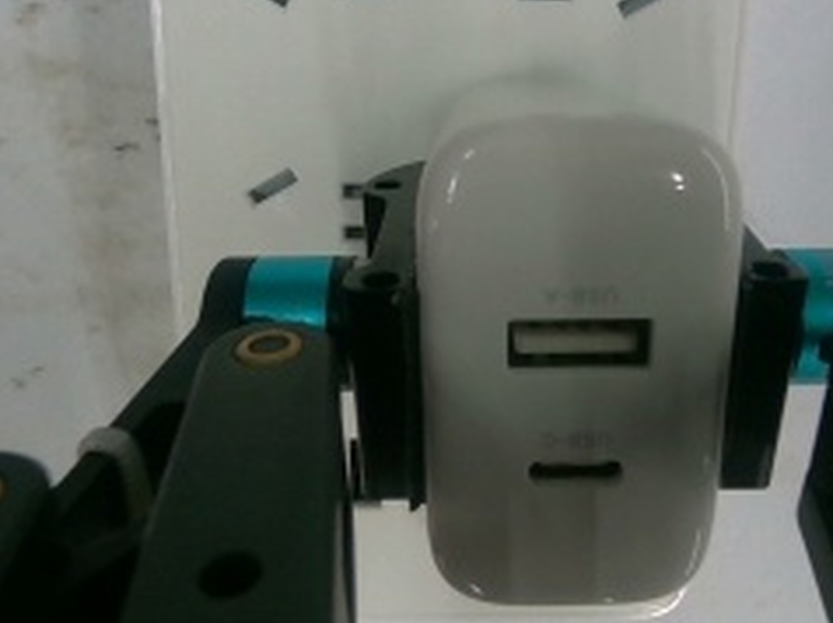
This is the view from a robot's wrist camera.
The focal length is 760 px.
<question>Distance between the white USB charger at (579, 372) and the strip at (267, 71) please
Give it in cm. Leave out the unit.</question>
<answer>6.0</answer>
<question>The white USB charger at (579, 372) or the strip at (267, 71): which one is farther away from the camera?</question>
<answer>strip</answer>
<question>How broad is the white USB charger at (579, 372) (cm)? Leave out the unit.</question>
<answer>3.3</answer>
